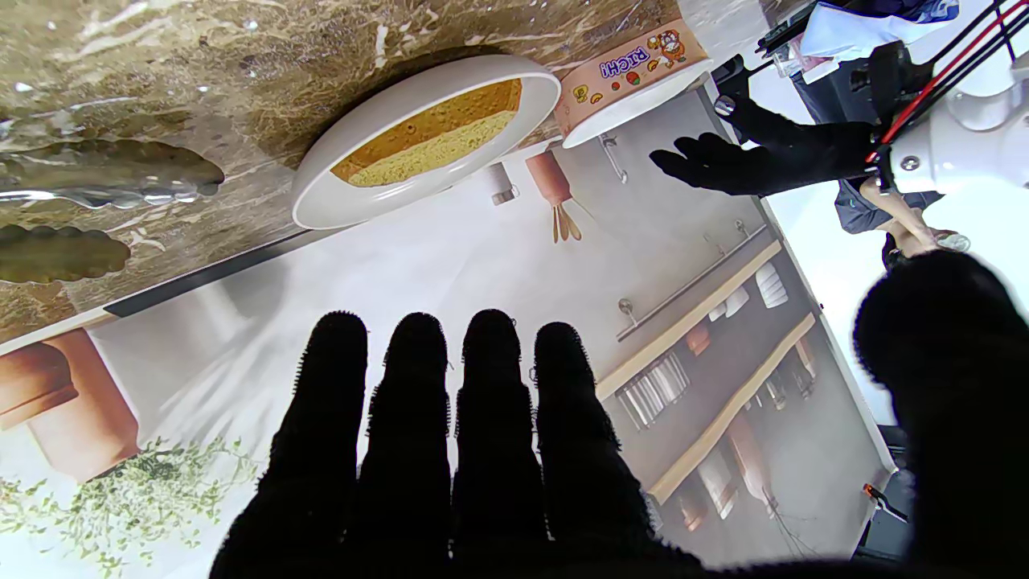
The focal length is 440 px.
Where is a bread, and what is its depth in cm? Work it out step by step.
Location: (427, 141)
Edge pixels: (344, 180), (519, 98)
Apparent size = sqrt((519 - 344)^2 + (180 - 98)^2) = 193 px
True size ≈ 15.7 cm
Distance = focal length * true size / apparent size = 440 * 15.7 / 193 = 35.8 cm
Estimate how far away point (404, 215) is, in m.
0.718
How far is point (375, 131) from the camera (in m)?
0.269
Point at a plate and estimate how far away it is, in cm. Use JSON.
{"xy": [430, 89], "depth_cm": 27.4}
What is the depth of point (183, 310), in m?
0.549
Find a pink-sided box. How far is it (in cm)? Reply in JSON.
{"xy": [641, 73], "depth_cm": 45.1}
